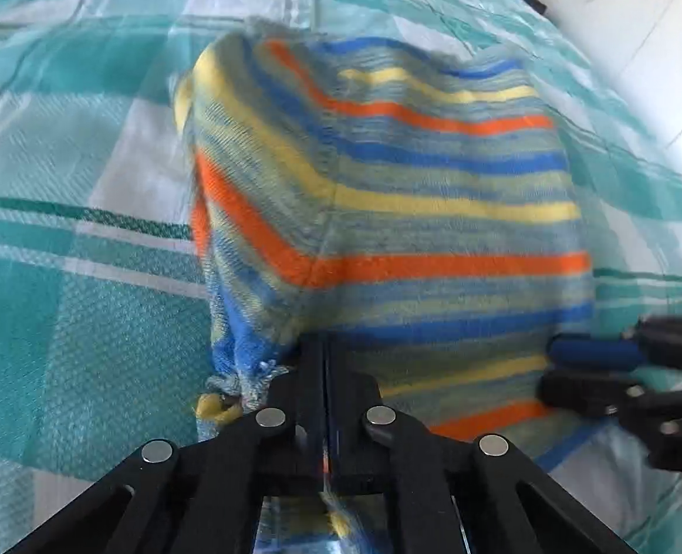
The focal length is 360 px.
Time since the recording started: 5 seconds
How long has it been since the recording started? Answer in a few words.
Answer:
5 seconds
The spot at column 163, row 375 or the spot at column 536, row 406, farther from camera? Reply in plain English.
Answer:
Of the spot at column 163, row 375 and the spot at column 536, row 406, the more remote from the camera is the spot at column 536, row 406.
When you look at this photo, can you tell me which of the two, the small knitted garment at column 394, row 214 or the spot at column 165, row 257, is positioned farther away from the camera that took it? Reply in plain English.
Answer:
Of the small knitted garment at column 394, row 214 and the spot at column 165, row 257, the one sitting further away is the small knitted garment at column 394, row 214.
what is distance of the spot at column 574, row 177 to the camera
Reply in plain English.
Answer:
The scene depth at the spot at column 574, row 177 is 0.242 m.
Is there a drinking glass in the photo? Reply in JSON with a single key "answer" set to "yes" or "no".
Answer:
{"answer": "no"}
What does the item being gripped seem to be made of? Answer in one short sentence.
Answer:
It seems to be made of soft knitted fabric.
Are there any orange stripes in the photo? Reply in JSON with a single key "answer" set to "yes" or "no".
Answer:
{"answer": "yes"}
